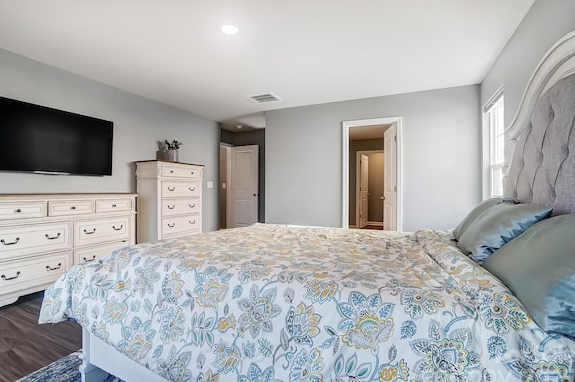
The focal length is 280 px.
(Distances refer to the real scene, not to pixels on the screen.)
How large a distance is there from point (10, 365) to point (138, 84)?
122 inches

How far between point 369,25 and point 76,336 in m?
3.33

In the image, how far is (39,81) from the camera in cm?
293

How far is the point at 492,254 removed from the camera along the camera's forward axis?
4.02ft

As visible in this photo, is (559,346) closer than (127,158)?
Yes

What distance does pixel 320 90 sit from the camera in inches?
151

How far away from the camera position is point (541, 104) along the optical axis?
5.23ft

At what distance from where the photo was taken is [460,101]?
371 centimetres

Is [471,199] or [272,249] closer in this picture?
[272,249]

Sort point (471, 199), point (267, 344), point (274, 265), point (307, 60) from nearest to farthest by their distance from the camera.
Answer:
point (267, 344), point (274, 265), point (307, 60), point (471, 199)

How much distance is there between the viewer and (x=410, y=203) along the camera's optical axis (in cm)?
393

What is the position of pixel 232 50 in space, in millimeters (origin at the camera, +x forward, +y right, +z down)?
(2661, -536, -1356)

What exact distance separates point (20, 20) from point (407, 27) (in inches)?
124

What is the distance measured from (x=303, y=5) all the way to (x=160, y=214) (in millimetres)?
3096

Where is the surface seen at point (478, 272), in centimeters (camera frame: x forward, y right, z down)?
(104, 70, 30)

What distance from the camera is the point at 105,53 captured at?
270cm

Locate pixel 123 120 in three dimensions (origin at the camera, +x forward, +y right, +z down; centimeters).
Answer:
(380, -230, -99)

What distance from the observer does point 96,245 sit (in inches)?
121

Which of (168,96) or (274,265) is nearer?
(274,265)

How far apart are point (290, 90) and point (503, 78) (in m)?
2.30

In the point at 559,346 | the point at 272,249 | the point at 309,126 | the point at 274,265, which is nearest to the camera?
the point at 559,346

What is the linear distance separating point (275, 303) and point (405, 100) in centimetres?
376

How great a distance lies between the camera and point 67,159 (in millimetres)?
3095
